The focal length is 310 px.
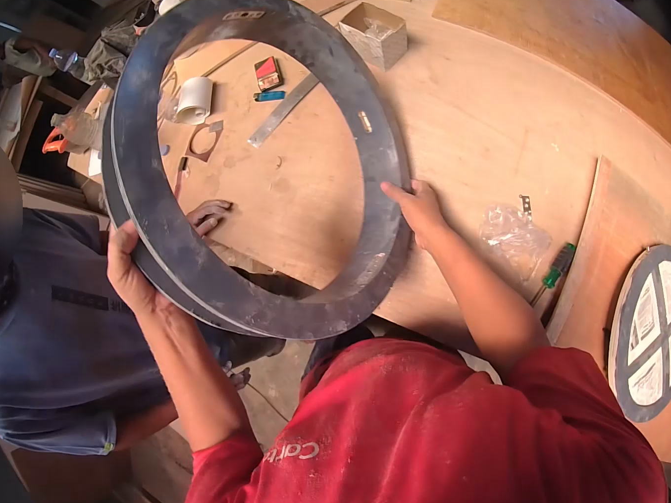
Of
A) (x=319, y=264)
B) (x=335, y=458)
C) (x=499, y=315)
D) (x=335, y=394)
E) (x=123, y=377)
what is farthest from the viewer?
(x=319, y=264)

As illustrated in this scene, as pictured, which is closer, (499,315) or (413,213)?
(499,315)

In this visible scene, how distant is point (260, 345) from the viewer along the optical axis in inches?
36.42

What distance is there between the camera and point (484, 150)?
560 millimetres

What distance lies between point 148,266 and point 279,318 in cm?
14.2

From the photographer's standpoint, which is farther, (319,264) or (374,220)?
(319,264)

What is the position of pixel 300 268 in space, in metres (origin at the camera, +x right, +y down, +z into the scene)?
(-0.073, 0.036, 0.639)

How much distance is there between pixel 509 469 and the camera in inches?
5.36

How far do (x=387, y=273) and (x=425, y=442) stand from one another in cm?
28.3

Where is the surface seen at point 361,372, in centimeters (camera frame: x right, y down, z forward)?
(3.0, 14.2, 33.8)

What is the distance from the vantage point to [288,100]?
0.658 metres

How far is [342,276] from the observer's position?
480 mm

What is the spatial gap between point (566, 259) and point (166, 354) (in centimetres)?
69.4

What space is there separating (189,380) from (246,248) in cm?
39.6

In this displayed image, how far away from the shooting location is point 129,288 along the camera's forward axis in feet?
0.803

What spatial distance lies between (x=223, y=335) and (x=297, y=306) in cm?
55.1

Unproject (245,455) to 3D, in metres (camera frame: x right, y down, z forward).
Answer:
(-0.109, 0.237, 0.287)

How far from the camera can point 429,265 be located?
1.886ft

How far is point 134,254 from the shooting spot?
9.70 inches

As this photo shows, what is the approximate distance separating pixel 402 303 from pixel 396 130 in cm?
34.3

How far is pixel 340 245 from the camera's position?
0.636 metres

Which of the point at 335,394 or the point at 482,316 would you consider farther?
the point at 482,316

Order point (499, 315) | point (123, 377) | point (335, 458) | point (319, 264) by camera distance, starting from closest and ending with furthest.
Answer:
point (335, 458)
point (499, 315)
point (123, 377)
point (319, 264)
